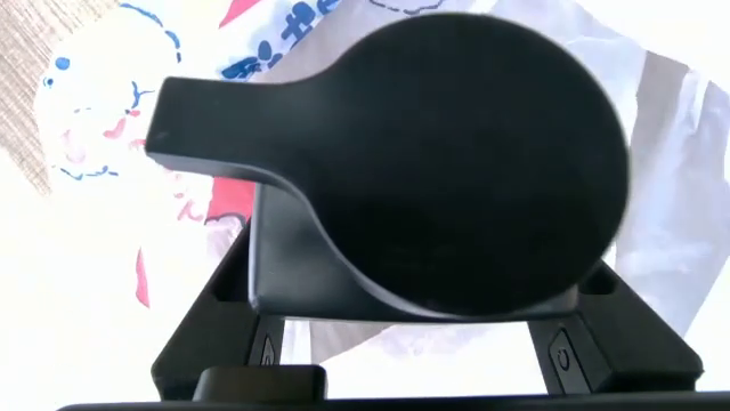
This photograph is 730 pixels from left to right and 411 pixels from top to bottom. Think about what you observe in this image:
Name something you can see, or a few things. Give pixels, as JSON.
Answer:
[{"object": "short handle", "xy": [217, 123]}, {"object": "printed bag", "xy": [103, 148]}]

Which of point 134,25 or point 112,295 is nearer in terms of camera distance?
point 134,25

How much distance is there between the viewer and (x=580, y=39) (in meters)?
0.173

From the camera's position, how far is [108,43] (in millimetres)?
130

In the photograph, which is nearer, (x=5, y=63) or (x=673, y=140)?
(x=673, y=140)

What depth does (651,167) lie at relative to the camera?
6.26 inches

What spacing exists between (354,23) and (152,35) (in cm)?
9.6

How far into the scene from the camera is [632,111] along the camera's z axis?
167 millimetres

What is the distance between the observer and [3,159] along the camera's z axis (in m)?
0.208

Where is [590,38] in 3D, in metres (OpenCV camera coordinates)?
(0.104, -0.077, 0.172)

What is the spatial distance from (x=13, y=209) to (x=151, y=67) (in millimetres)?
147

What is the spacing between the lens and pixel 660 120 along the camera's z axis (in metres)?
0.157

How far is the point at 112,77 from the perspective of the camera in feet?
0.434

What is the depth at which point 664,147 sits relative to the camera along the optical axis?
0.155m

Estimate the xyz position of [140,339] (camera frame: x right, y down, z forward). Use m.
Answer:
(-0.125, 0.075, 0.204)

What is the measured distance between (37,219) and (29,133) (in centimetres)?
5.0
